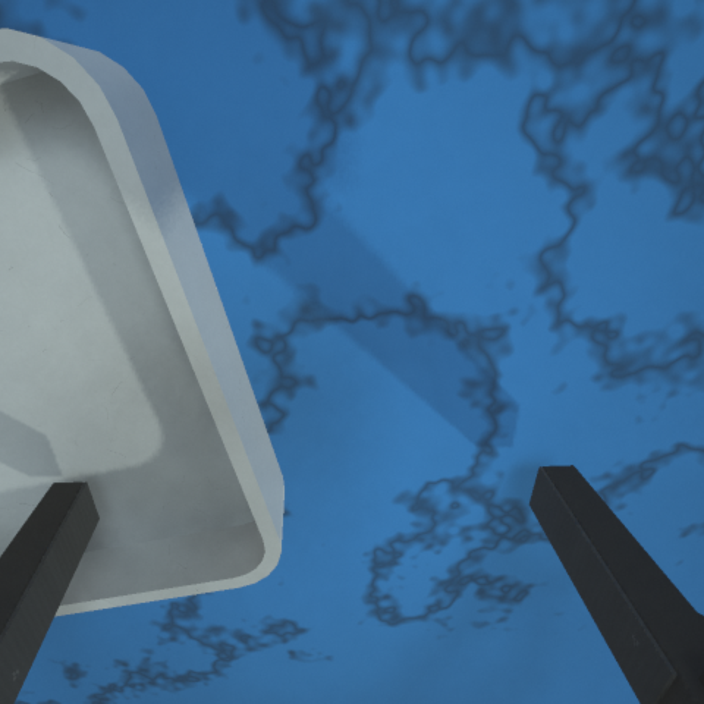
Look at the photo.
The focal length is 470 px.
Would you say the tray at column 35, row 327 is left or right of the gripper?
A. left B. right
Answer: A
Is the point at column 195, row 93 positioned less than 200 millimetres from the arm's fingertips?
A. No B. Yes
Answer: B
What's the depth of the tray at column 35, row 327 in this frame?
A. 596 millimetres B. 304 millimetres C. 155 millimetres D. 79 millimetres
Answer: D
